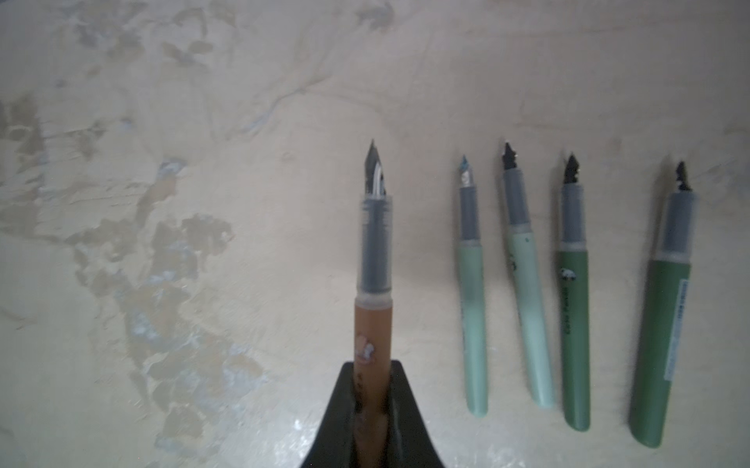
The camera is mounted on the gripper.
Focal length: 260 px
1. Quick question, how long is the dark green pen barrel at (660, 325)? Tell me briefly.
Best guess, 79 mm.
2. what depth is the dark green pen barrel at (660, 325) at
Tell me briefly.
Estimated at 122 mm.
